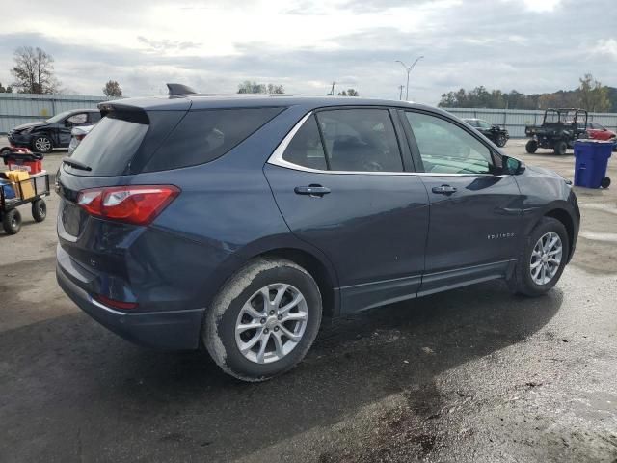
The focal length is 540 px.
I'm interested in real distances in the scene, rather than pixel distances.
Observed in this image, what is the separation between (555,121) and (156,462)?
83.6 feet

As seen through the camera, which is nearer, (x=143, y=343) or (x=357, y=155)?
(x=143, y=343)

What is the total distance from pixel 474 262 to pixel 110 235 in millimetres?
2794

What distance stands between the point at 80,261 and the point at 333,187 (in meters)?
1.58

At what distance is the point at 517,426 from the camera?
9.40 feet

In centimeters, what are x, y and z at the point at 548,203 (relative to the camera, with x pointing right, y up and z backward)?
(211, 25, -472)

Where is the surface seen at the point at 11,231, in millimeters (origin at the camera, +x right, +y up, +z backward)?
(-3883, -6, -6984)

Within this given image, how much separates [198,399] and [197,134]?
154cm

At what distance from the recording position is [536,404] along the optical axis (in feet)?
10.2

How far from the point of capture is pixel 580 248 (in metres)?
6.93

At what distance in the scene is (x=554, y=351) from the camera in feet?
12.5

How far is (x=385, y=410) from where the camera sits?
3.03 meters

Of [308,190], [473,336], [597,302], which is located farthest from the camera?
[597,302]

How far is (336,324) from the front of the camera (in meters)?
4.29

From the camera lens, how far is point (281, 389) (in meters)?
3.26

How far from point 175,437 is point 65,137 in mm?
18308

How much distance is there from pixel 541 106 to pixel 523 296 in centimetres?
8338

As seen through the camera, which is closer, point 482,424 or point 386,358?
point 482,424

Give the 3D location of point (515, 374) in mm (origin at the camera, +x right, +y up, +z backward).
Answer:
(1337, -926, -3459)

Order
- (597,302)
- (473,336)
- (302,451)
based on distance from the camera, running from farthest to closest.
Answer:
(597,302)
(473,336)
(302,451)

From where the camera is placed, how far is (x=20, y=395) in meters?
3.12

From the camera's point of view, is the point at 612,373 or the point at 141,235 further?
the point at 612,373

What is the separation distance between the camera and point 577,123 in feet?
79.6
